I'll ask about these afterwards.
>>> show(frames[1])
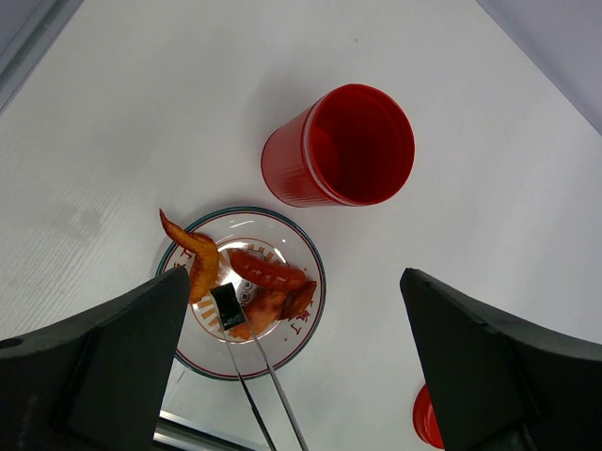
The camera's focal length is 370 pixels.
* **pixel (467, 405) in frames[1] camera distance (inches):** 3.6
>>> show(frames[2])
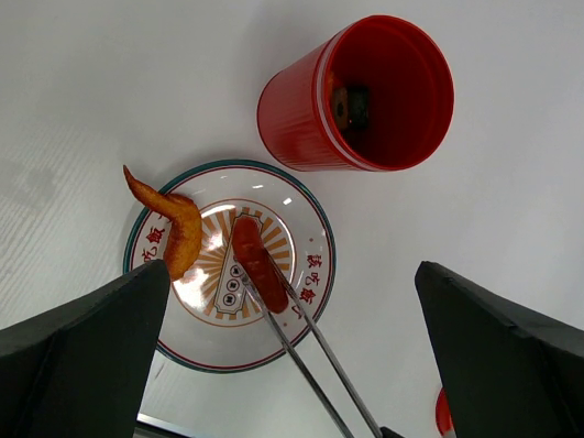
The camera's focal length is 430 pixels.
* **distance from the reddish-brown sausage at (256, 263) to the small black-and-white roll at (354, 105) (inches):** 6.8
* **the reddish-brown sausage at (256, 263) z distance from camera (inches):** 15.6
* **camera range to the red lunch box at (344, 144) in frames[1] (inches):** 17.5
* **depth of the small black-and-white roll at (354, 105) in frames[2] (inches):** 15.8
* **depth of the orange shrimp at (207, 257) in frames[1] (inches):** 15.5
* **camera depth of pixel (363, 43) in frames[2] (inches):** 13.0
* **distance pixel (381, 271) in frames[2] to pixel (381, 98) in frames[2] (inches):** 7.6
